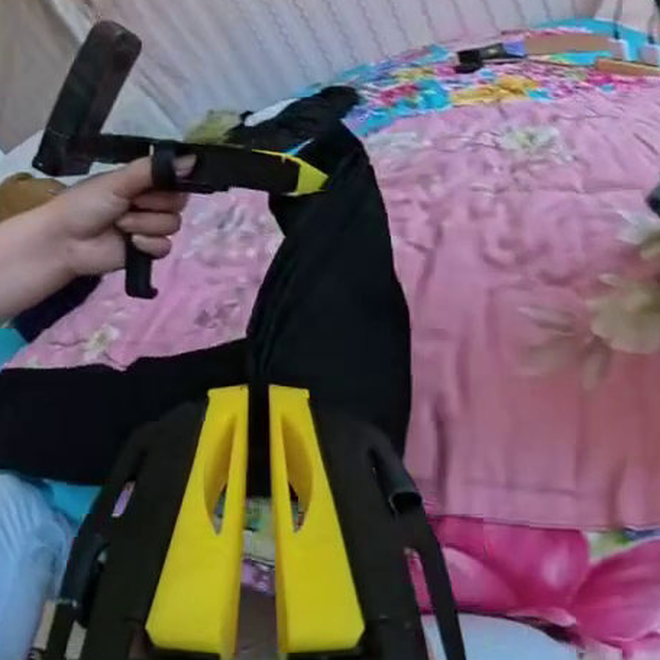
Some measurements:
* **the surface at 145,73 camera depth:** 69.9 inches
* **distance from camera to the surface at 277,49:** 64.5 inches
* **the surface at 145,322 depth:** 23.5 inches
* **closest between the surface at 514,324 and the surface at 404,62:** the surface at 514,324
* **the surface at 262,220 z distance from camera:** 27.8 inches
* **camera depth of the surface at 601,437:** 9.2 inches
